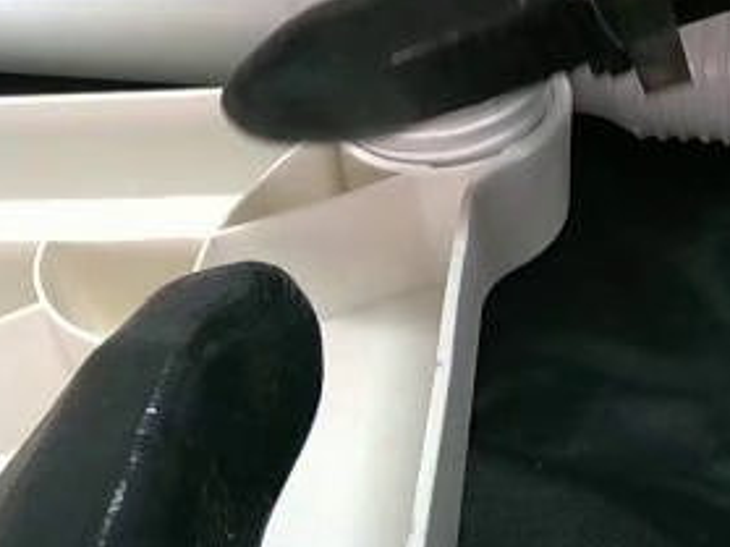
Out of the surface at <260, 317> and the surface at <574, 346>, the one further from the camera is the surface at <574, 346>.
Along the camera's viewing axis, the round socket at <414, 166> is 0.23 m out.
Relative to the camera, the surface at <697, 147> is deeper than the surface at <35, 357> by 0.07 m.
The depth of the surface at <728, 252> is 0.24 m.
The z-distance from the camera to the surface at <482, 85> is 0.20 m.
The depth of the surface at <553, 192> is 0.25 m.
